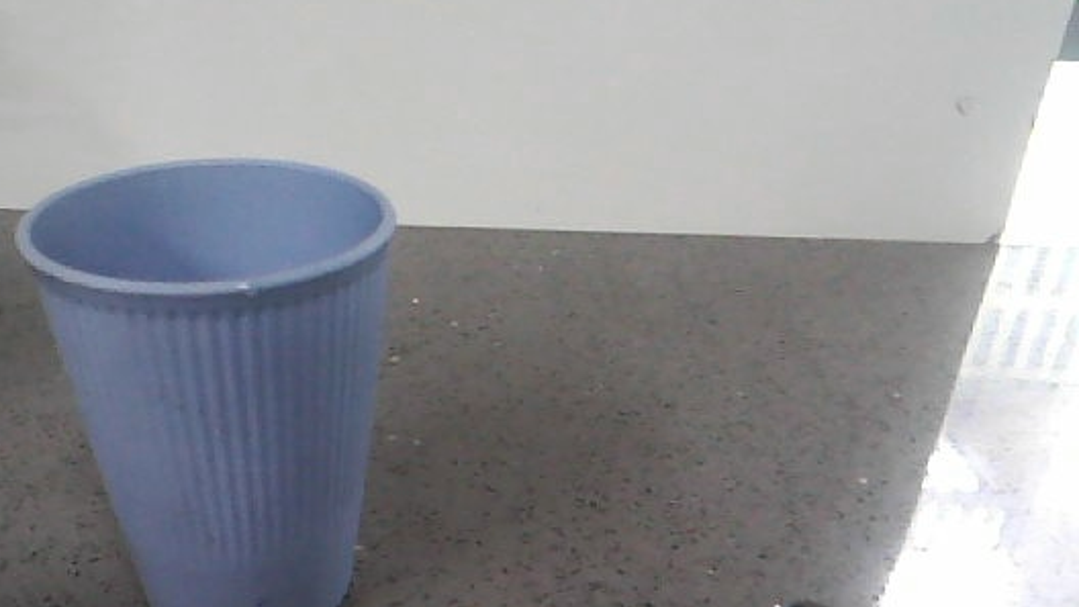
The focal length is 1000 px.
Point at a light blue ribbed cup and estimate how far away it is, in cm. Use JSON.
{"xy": [213, 287], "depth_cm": 19.6}
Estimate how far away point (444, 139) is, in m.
0.513
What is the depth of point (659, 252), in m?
0.496
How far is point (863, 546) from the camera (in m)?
0.301
